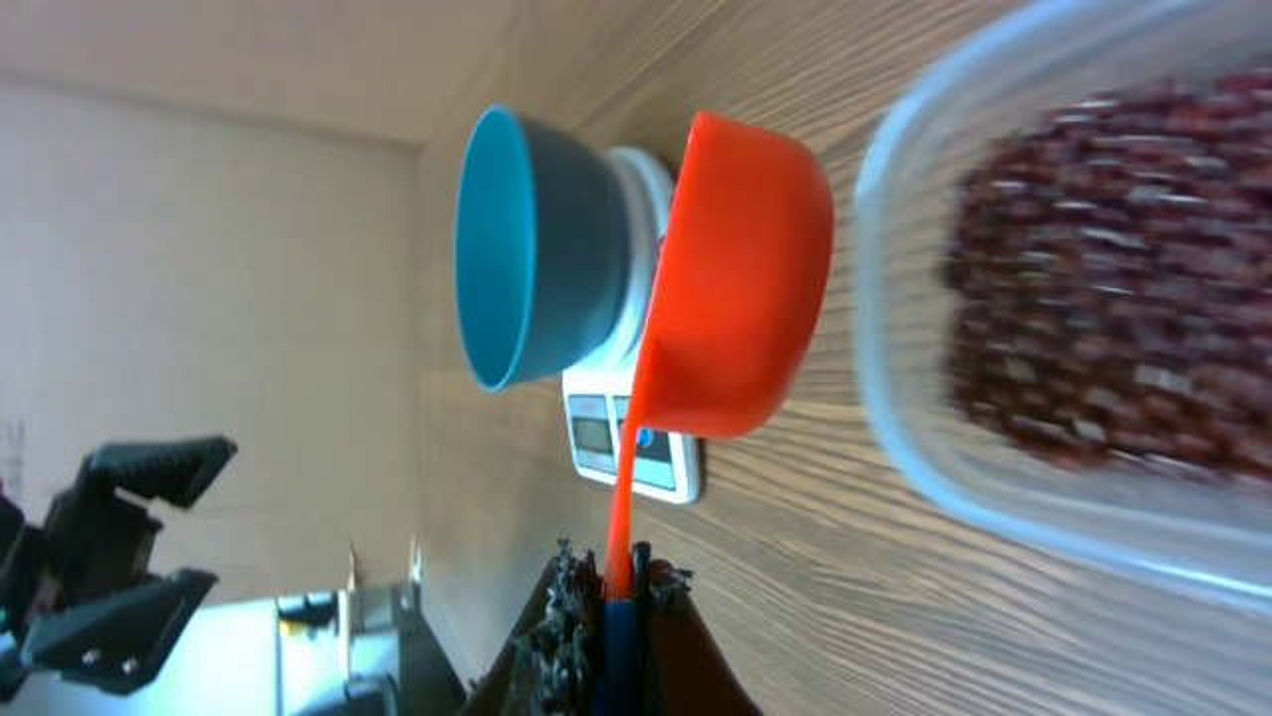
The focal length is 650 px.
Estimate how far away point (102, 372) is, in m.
0.901
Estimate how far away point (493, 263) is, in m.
0.465
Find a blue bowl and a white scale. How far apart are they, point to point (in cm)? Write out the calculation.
Blue bowl: pixel (541, 219), depth ≈ 31.5 cm
White scale: pixel (599, 378), depth ≈ 43.7 cm
Gap across the image ≈ 8.5 cm
Depth gap = 43.7 - 31.5 = 12.2 cm
Straight-line distance = √(gap across the image² + depth gap²) = √(8.5² + 12.2²) = 14.9 cm
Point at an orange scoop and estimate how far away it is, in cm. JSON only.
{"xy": [744, 265], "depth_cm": 10.4}
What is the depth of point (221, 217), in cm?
95.6
